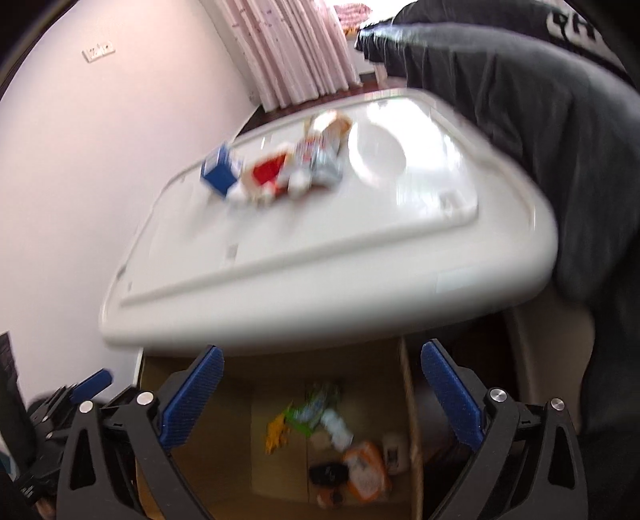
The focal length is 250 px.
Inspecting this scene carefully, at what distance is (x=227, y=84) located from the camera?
1.225 metres

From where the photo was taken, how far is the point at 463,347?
0.415m

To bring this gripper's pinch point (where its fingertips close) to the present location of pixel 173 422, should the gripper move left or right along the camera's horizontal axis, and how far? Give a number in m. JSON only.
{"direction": "left", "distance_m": 0.049}

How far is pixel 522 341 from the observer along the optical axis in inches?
10.82

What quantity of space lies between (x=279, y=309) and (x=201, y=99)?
1.456 m

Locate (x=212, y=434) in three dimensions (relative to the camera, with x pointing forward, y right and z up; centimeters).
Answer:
(36.0, -20.7, -29.3)

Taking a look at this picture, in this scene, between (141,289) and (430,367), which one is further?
(141,289)

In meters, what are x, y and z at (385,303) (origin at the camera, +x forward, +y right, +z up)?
(0.166, 0.043, -0.018)

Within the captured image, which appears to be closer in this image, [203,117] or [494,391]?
[494,391]

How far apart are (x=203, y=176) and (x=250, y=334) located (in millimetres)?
256

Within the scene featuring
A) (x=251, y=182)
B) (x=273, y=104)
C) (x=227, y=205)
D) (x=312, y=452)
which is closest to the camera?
(x=251, y=182)

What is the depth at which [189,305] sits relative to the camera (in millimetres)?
232

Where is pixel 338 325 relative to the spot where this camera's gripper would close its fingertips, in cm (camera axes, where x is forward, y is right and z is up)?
(4.6, 1.0, 0.2)

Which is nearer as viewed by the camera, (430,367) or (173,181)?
(430,367)

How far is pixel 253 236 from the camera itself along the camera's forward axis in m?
0.257

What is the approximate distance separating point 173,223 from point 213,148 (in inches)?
40.27

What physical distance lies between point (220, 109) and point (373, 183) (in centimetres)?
148.9

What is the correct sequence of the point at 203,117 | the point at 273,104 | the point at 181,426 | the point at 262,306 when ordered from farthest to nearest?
the point at 273,104 → the point at 203,117 → the point at 262,306 → the point at 181,426

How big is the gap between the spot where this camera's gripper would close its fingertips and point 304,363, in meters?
0.221

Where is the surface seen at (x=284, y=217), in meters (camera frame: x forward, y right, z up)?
(0.257, -0.041, 0.065)

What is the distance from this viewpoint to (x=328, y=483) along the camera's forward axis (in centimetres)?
32.6

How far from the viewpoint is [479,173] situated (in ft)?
0.674

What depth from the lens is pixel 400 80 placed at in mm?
528

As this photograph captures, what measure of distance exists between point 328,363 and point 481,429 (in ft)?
0.960

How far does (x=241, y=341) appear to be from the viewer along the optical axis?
197 millimetres

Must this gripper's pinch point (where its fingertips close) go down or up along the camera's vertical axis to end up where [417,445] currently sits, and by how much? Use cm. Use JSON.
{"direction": "down", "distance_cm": 9.0}

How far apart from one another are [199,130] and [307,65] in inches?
41.10
